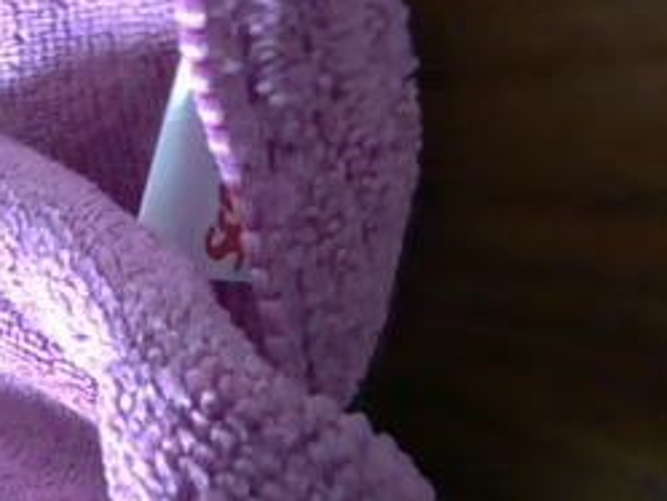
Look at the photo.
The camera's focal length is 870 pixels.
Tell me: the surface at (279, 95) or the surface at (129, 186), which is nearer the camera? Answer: The surface at (279, 95).
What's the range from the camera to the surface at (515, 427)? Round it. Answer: 0.09 m.
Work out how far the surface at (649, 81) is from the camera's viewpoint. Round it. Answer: 0.07 m.
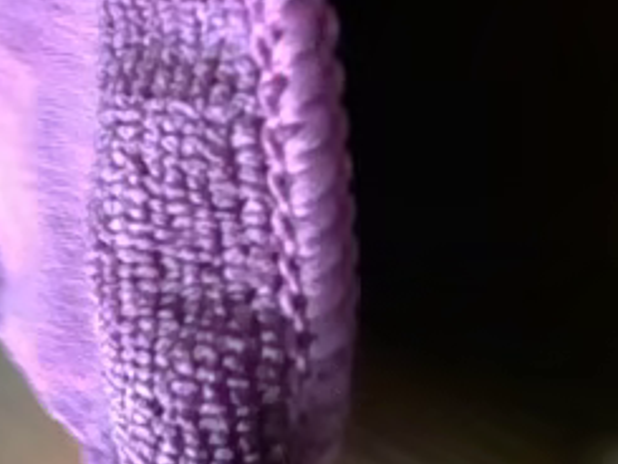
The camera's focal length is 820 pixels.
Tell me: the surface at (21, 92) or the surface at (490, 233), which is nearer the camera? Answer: The surface at (490, 233).
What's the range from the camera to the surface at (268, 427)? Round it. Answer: 0.07 m.
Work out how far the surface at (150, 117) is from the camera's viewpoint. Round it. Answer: 0.08 m.
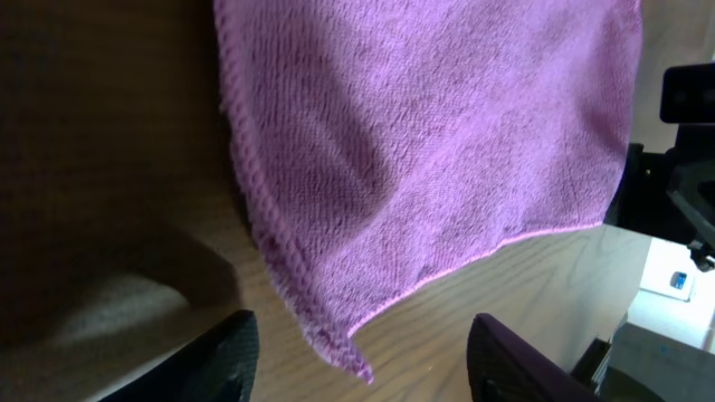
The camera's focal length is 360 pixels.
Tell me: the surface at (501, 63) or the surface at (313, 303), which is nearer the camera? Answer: The surface at (313, 303).
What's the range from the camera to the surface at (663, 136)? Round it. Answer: 0.54 m.
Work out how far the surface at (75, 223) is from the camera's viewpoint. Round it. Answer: 0.07 m.
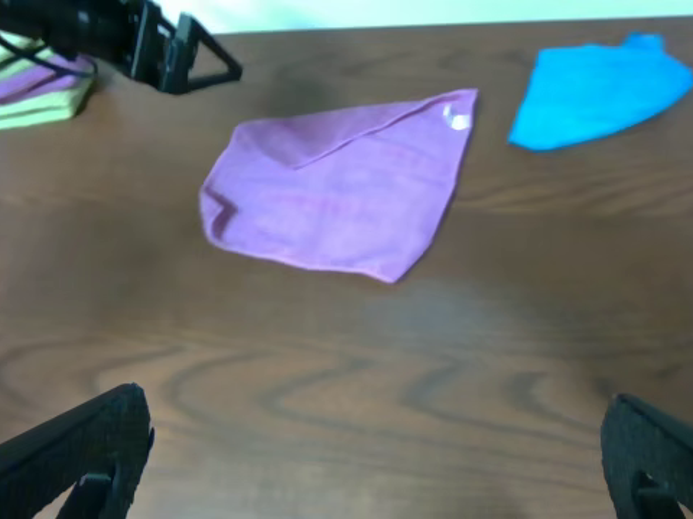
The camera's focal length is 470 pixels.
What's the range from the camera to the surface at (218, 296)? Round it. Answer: 0.51 m.
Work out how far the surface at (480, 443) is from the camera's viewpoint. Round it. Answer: 0.39 m.
